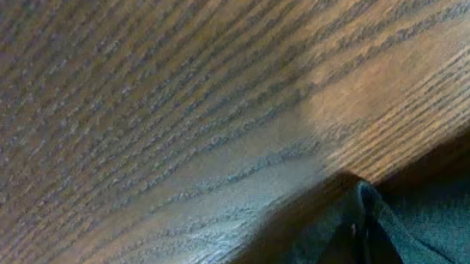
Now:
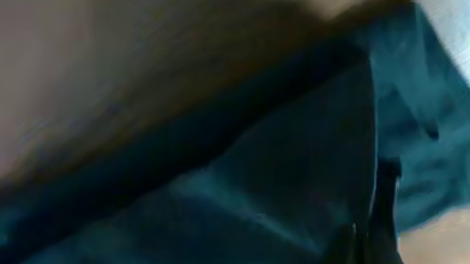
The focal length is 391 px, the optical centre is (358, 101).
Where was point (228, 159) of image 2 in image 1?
out of view
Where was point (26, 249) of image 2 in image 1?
out of view
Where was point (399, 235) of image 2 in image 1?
out of view
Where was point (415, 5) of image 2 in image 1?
out of view
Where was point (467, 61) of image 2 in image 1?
out of view
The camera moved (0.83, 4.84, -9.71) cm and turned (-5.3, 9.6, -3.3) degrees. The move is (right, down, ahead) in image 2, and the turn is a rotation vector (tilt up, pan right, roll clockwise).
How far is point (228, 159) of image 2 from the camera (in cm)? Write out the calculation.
Match in image 1: out of view, so can't triangulate
Estimated depth ≈ 22.0 cm
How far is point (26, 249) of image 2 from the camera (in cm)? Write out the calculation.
Match in image 1: out of view, so can't triangulate
Estimated depth ≈ 25.3 cm
